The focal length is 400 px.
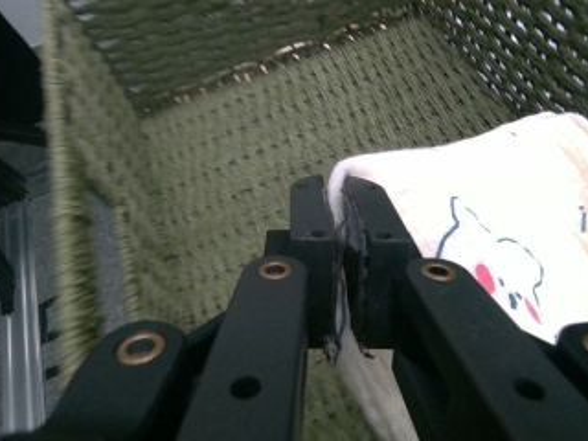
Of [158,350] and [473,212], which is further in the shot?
[473,212]

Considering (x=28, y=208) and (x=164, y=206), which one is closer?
(x=164, y=206)

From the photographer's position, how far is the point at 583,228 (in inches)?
4.98

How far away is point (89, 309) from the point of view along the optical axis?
0.429 feet

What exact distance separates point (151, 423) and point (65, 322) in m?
0.09

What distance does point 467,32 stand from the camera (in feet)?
0.93

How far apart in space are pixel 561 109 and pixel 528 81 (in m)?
0.03

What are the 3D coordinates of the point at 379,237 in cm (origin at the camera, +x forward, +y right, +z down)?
(8.4, 1.8, 0.4)

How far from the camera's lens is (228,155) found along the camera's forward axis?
0.953 feet

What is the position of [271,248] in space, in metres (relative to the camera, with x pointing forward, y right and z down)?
(0.095, -0.005, 0.007)

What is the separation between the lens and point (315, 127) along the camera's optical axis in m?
0.29

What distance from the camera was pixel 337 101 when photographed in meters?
0.30

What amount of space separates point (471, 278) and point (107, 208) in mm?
175

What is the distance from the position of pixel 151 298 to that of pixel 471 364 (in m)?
0.17

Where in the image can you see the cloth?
[504,230]

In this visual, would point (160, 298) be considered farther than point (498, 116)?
No

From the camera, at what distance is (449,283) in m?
0.07

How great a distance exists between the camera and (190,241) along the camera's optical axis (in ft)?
0.86
